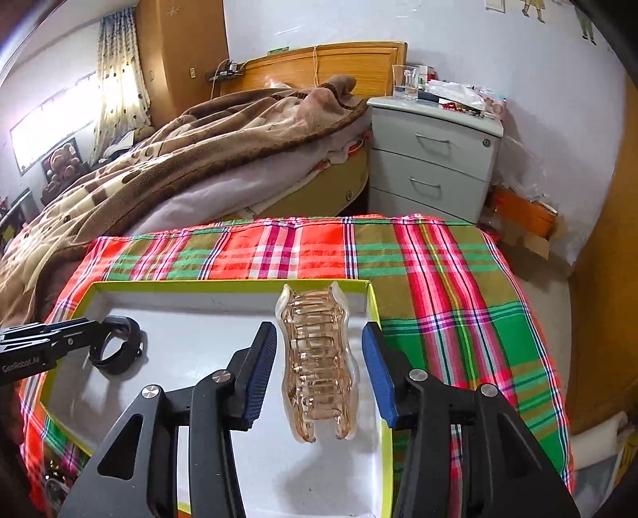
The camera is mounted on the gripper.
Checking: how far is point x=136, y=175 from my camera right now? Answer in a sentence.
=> Its depth is about 0.583 m.
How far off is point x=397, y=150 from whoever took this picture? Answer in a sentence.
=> I'd say 0.654 m.
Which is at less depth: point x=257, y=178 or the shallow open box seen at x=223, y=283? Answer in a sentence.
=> I'd say the shallow open box seen at x=223, y=283.
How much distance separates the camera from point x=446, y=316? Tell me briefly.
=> 0.167 m from the camera.
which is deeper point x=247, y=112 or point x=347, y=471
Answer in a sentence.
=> Point x=247, y=112 is deeper.
